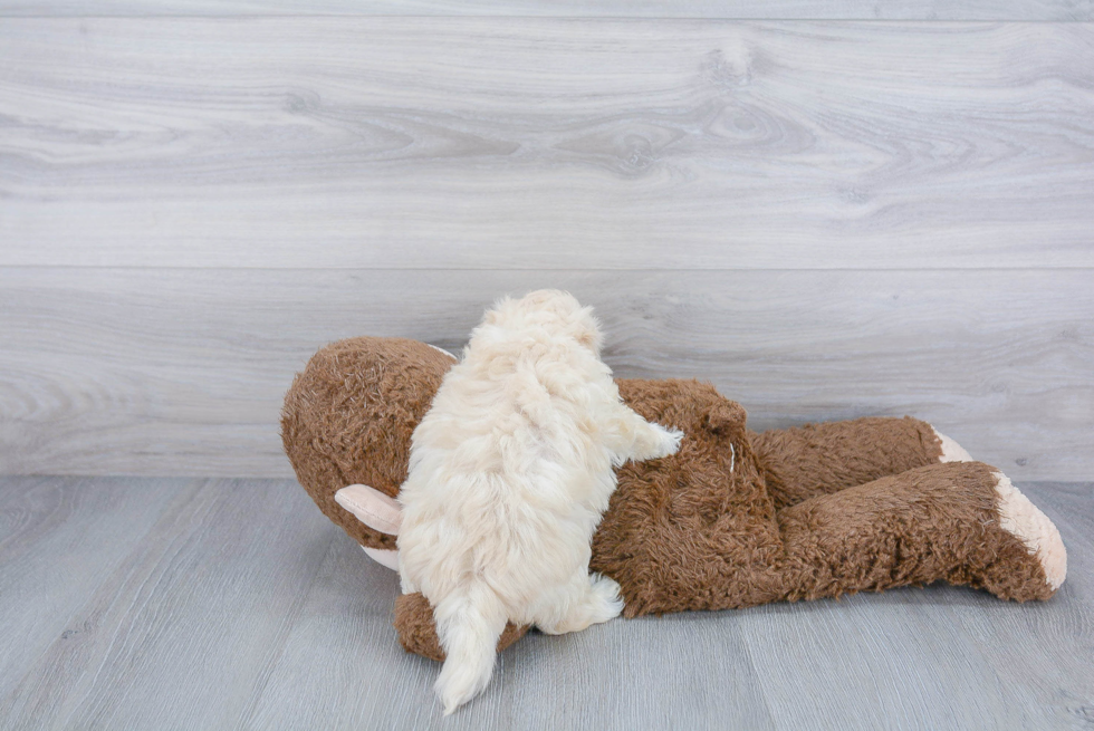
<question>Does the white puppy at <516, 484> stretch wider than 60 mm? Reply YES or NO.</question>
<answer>YES</answer>
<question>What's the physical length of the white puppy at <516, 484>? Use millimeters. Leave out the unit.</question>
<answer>287</answer>
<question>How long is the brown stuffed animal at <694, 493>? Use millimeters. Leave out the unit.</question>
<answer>570</answer>
